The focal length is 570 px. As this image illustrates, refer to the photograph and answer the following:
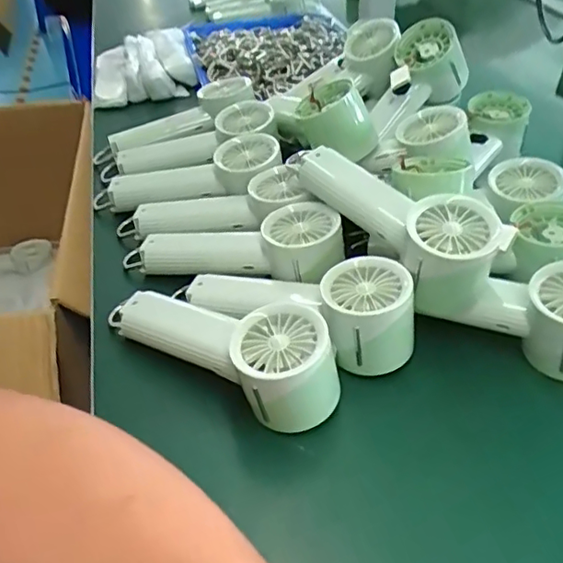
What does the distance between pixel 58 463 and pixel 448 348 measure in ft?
0.907

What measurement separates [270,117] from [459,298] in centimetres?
28.8

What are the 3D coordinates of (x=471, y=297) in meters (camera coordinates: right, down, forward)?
(0.133, 0.011, 0.396)

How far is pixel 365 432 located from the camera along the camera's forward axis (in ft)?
1.286

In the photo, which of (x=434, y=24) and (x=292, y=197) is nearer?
(x=292, y=197)

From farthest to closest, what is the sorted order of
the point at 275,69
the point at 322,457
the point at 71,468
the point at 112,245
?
1. the point at 275,69
2. the point at 112,245
3. the point at 322,457
4. the point at 71,468

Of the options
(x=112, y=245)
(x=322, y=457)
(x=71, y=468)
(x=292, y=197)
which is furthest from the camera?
(x=112, y=245)

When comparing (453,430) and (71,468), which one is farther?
(453,430)

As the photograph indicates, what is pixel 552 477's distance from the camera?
1.249 ft

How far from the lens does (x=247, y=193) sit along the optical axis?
499mm

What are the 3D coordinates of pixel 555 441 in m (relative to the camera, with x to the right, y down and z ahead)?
(0.187, 0.109, 0.387)

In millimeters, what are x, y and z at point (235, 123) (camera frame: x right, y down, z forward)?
(-49, -165, 595)

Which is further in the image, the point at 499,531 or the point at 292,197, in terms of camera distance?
the point at 292,197

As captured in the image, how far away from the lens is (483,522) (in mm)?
380

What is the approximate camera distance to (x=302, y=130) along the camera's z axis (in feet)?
1.786

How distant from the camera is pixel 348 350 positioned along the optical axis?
391 mm

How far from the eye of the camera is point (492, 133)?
587mm

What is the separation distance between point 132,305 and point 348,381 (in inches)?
6.81

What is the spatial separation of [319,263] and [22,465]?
0.255 meters

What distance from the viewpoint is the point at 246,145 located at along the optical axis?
0.549m

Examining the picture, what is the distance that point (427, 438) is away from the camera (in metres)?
0.398

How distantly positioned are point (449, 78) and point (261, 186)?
244 mm

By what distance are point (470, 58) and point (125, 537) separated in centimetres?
232.6
